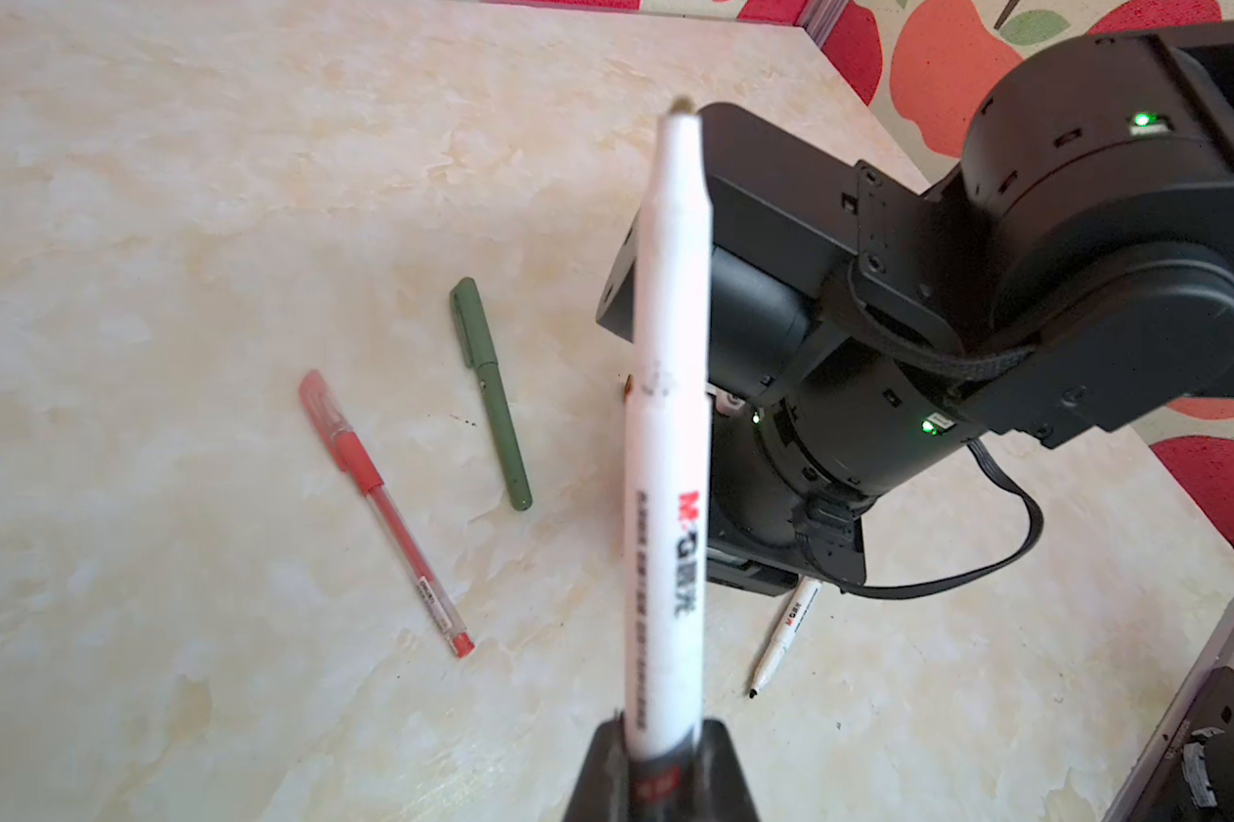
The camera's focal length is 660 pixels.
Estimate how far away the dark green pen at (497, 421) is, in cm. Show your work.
True size ≈ 13.4 cm
Edge pixels: (459, 282), (522, 510)
Apparent size = √((522 − 459)² + (510 − 282)²) = 237 px
Distance from the camera = focal length × true size / apparent size = 660 × 13.4 / 237 = 37.3 cm
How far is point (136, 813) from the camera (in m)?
0.227
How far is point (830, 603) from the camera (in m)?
0.386
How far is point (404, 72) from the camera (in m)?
0.480
